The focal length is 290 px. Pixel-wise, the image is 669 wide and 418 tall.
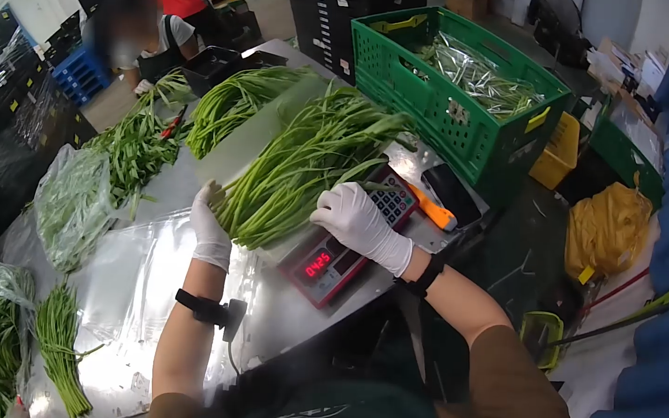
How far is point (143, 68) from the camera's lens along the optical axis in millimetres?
1039

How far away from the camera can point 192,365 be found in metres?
0.33

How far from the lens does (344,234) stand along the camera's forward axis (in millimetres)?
407

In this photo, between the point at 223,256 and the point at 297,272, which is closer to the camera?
the point at 223,256

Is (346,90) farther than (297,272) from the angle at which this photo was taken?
Yes

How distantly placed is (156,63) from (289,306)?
1262 mm

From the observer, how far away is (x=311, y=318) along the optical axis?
0.52 meters

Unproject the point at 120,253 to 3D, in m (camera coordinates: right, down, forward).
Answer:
(-0.589, 0.128, 0.631)

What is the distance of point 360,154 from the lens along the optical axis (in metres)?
0.52

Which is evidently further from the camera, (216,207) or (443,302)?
(216,207)

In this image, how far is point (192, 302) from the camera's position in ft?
1.21

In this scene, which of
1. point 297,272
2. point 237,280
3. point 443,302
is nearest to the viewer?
point 443,302

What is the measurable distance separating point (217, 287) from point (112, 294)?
1.430 ft

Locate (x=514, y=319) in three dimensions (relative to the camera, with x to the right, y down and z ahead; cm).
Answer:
(94.0, 55.7, 118.2)

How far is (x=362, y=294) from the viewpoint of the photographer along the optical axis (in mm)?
524

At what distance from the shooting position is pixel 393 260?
1.371ft

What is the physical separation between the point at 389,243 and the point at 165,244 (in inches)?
20.73

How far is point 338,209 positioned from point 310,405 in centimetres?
35.7

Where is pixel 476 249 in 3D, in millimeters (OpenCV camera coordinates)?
(732, 206, 1330)

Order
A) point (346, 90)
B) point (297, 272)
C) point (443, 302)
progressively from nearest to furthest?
point (443, 302) → point (297, 272) → point (346, 90)

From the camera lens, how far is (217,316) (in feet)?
1.27

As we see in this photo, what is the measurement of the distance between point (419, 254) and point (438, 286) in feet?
0.19

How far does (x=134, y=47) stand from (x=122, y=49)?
0.486ft
